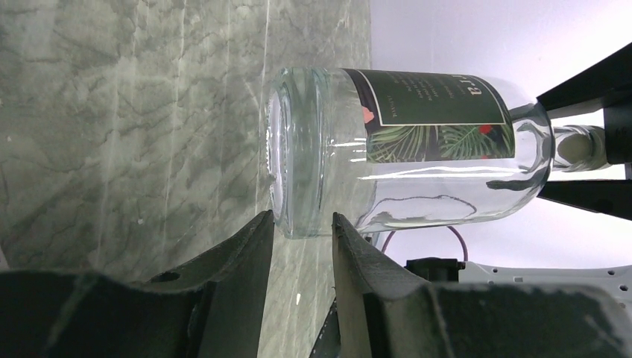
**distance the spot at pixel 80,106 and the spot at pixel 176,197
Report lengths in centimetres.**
They're about 5.3 centimetres apart.

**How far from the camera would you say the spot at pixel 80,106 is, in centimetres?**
I'd say 10.3 centimetres.

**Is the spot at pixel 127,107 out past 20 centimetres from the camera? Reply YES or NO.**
NO

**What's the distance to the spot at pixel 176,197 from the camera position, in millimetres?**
It's 144 millimetres away.

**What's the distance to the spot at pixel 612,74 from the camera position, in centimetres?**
Estimated at 16.5 centimetres.

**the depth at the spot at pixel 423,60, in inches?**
Looks like 24.5 inches.

